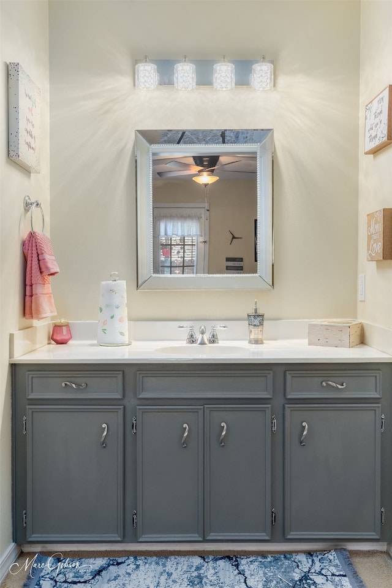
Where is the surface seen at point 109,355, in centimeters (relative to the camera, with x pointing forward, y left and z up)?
(201, 38, -27)

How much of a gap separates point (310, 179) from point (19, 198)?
1495 millimetres

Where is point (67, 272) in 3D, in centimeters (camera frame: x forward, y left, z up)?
(249, 70, 12)

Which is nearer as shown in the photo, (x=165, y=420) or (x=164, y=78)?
(x=165, y=420)

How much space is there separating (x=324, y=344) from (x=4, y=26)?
2009 mm

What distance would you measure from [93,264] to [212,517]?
4.57 ft

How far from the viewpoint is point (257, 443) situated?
1977 mm

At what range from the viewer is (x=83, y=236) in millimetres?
2488

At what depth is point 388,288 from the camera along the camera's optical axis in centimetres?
212

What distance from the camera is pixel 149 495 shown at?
1970 mm

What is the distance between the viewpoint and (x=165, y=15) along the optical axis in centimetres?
245

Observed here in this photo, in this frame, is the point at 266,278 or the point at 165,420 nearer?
the point at 165,420

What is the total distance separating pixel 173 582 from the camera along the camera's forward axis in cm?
181

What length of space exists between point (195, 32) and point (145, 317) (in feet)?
5.12

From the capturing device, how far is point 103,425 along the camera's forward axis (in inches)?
77.6

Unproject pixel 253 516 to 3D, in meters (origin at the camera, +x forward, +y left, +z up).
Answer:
(1.97, -0.25, -0.96)

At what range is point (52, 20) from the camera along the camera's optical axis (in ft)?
7.98

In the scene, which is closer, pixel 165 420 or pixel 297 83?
pixel 165 420

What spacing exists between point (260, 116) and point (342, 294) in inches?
41.8

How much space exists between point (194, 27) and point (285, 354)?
5.89 ft

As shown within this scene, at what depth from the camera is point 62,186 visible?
247 centimetres
